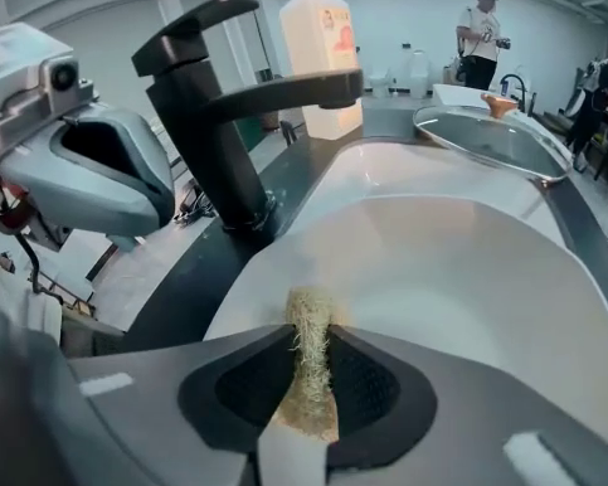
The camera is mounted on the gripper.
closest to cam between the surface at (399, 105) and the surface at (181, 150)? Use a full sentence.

Between the surface at (399, 105) and the surface at (181, 150), the one more in the foreground is the surface at (181, 150).

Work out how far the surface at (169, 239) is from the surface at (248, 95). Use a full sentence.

The real-world distance between the surface at (169, 239) and the surface at (248, 95) is approximately 195.2 cm.

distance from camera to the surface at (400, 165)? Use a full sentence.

The distance from the camera to the surface at (400, 165) is 26.0 cm.

